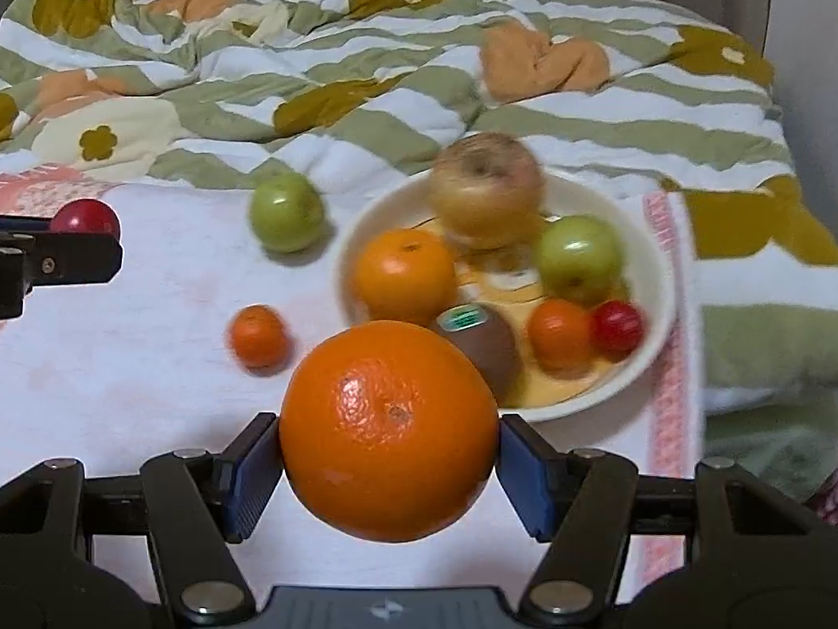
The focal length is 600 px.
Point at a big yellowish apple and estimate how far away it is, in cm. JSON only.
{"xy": [486, 189], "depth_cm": 33.8}
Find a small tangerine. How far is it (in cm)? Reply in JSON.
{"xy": [259, 337], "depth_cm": 33.1}
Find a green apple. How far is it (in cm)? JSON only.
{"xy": [286, 211], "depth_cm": 38.2}
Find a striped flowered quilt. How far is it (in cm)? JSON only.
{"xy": [377, 58], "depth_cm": 94.8}
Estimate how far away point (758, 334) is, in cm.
45.0
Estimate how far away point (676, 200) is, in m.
0.415
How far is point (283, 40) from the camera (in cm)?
110.1
